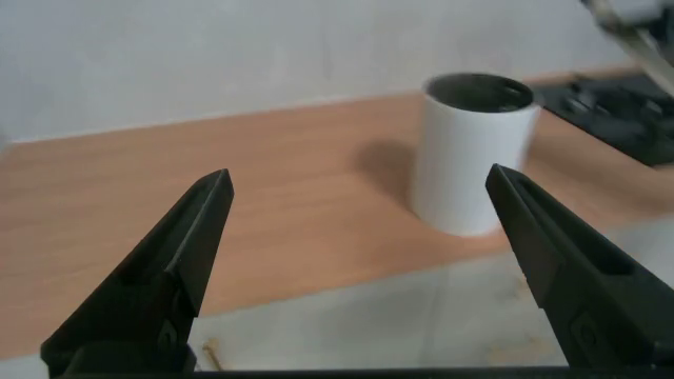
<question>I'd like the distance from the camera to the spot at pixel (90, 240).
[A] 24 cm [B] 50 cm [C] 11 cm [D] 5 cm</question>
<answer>B</answer>
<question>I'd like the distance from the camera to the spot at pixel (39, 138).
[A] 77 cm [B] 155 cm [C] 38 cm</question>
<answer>A</answer>
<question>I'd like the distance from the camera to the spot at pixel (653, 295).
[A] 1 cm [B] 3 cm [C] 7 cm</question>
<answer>C</answer>
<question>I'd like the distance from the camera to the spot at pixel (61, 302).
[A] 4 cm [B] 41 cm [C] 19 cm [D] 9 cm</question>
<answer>B</answer>
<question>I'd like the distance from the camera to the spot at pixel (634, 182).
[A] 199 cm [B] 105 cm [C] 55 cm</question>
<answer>C</answer>
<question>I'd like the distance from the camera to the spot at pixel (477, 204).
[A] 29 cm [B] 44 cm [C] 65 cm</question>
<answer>B</answer>
